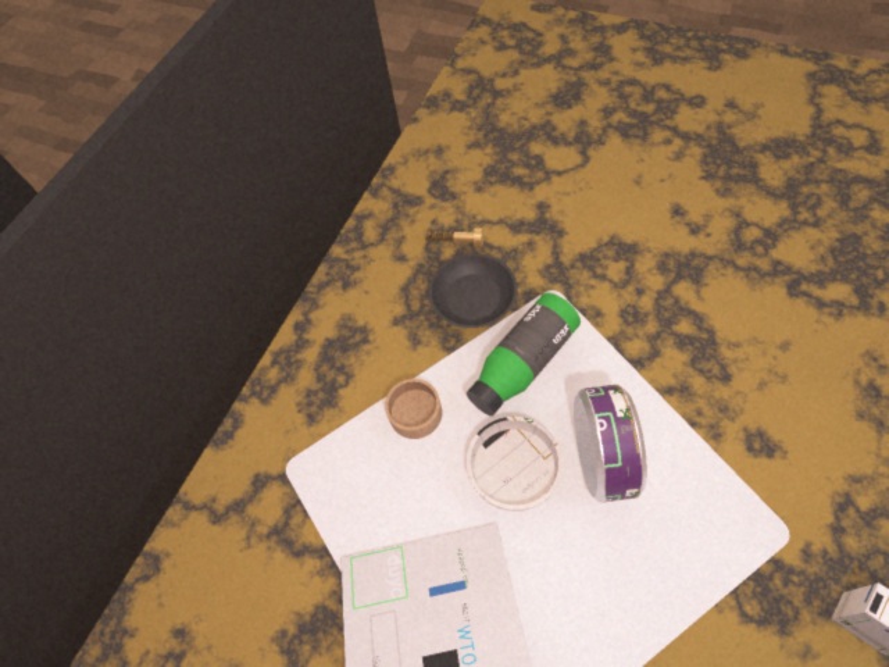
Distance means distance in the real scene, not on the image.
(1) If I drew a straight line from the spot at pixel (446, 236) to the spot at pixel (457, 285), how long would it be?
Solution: Approximately 57 mm
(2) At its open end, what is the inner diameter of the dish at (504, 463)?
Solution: Approximately 69 mm
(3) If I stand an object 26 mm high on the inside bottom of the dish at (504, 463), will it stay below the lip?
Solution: Nope
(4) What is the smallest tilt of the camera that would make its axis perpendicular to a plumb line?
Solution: Approximately 60°
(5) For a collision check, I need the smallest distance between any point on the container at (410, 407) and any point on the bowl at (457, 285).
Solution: Approximately 62 mm
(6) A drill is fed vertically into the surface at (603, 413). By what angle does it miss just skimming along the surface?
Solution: Approximately 79°
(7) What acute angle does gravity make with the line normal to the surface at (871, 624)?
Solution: Approximately 89°
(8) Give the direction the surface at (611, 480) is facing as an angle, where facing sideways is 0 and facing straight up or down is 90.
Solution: Approximately 34°
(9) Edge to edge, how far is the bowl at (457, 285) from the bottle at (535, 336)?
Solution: Approximately 17 mm
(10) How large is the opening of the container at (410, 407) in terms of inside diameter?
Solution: Approximately 41 mm
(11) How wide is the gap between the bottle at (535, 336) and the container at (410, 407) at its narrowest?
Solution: Approximately 22 mm
